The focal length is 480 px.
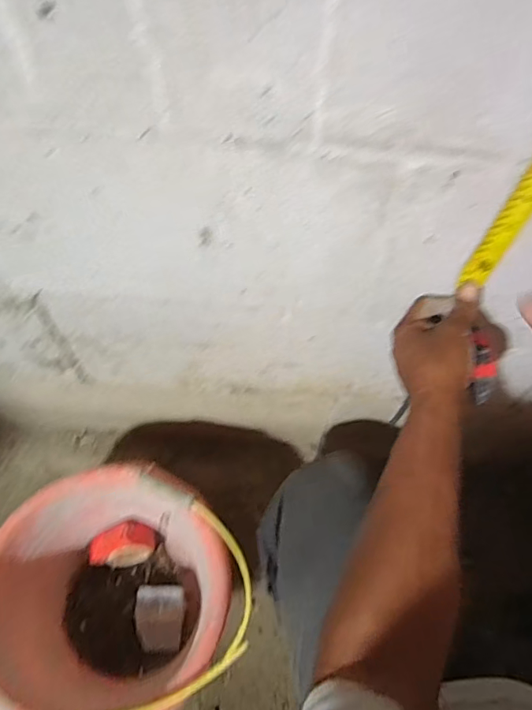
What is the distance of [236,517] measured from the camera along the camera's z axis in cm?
80.9

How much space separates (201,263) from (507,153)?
0.266m

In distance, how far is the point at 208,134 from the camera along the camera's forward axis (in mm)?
330

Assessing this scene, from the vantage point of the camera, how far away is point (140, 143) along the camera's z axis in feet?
1.117

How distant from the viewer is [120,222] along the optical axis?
413mm

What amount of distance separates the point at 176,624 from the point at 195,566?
8.1cm

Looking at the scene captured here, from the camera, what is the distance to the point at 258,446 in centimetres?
84.1

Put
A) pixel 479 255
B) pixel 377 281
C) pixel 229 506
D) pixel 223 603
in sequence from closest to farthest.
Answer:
pixel 479 255 < pixel 377 281 < pixel 223 603 < pixel 229 506

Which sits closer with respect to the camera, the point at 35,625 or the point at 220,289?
the point at 220,289

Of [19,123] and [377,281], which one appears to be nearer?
[19,123]

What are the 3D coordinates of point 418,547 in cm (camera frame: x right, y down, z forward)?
(10.6, 13.3, 33.7)

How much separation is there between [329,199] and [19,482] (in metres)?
0.723

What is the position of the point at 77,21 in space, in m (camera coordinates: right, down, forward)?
(-0.109, -0.193, 0.274)

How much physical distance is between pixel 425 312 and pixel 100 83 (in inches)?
12.80

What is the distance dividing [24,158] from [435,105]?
29.9cm

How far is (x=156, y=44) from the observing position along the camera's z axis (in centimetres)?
27.9

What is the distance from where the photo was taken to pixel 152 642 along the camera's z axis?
2.227ft

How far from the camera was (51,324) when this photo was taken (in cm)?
56.9

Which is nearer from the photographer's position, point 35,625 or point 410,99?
point 410,99

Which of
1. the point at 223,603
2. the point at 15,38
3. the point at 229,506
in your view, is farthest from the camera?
the point at 229,506

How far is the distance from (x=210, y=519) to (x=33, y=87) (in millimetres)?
469

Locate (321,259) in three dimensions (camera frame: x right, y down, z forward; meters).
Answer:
(0.052, -0.088, 0.438)

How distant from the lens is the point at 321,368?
60.5cm
